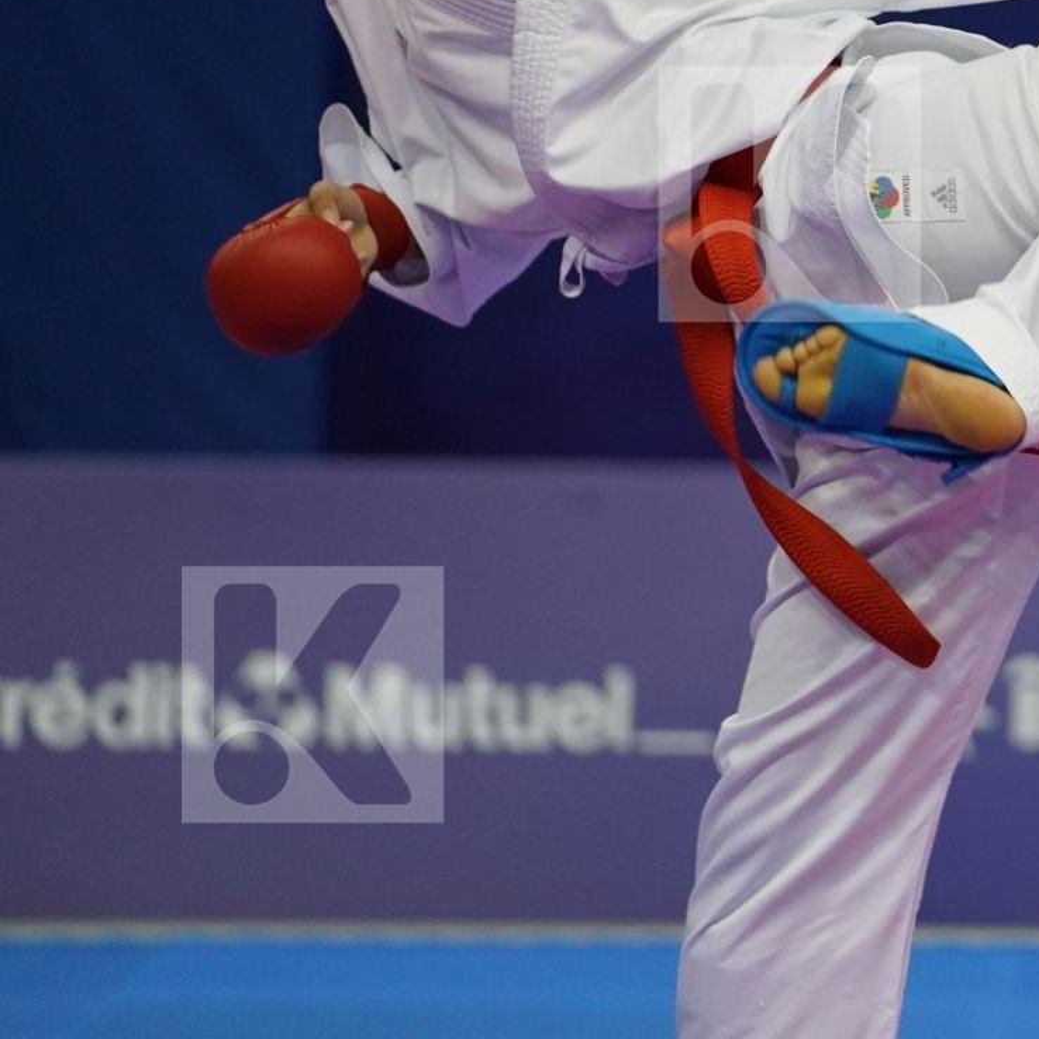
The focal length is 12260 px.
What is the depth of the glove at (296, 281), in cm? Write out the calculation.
Endpoints: (218, 324), (401, 211)
True span ≈ 16.3 cm
Span in pixels = √((401 - 218)² + (324 - 211)²) = 215 px
Distance = focal length · true span / span in pixels = 12260 · 16.3 / 215 = 929.5 cm
